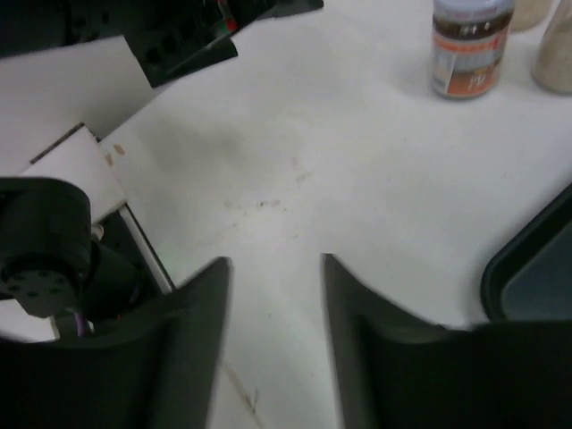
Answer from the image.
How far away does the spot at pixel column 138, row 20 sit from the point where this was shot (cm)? 19
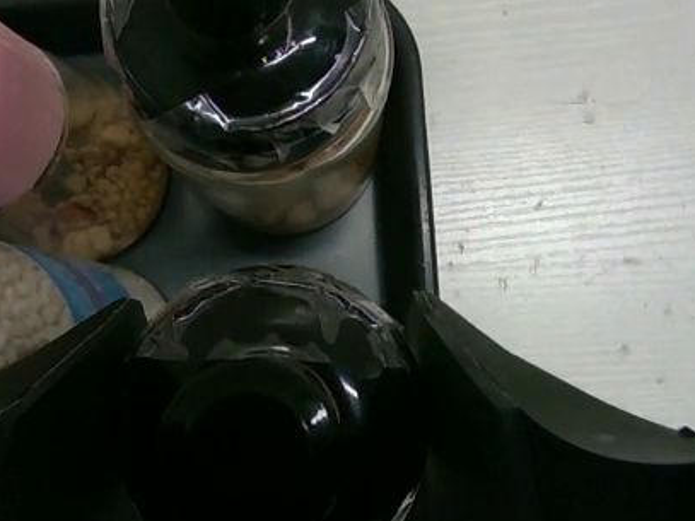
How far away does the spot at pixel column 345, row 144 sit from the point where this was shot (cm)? 15
